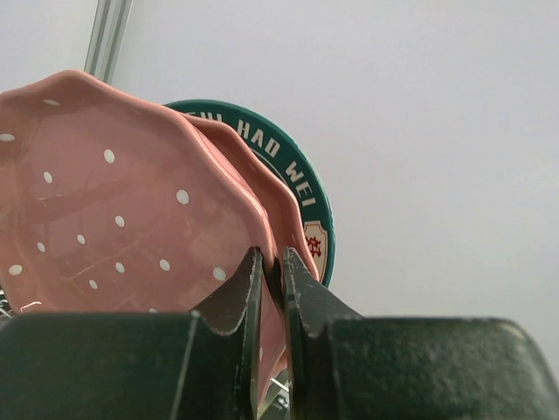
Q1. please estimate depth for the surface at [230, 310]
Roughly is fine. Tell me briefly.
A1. About 8 centimeters from the camera.

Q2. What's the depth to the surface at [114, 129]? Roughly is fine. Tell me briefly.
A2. I'd estimate 15 centimeters.

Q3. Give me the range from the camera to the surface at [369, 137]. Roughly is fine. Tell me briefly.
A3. Roughly 49 centimeters from the viewpoint.

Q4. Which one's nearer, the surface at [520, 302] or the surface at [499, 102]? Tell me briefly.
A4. The surface at [499, 102] is closer.

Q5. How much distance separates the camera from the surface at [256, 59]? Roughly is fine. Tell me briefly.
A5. I'd say 49 centimeters.

